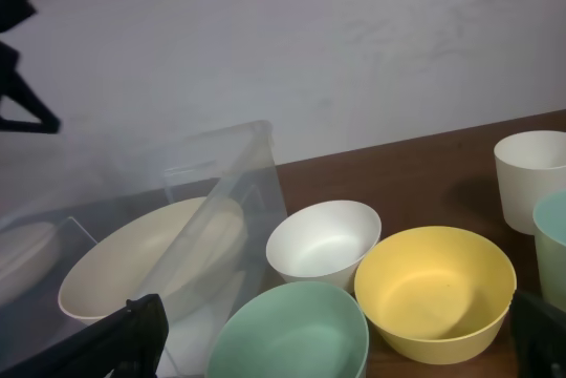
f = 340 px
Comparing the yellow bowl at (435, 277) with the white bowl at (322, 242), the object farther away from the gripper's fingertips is the white bowl.
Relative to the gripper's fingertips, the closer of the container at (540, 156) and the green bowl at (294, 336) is the green bowl.
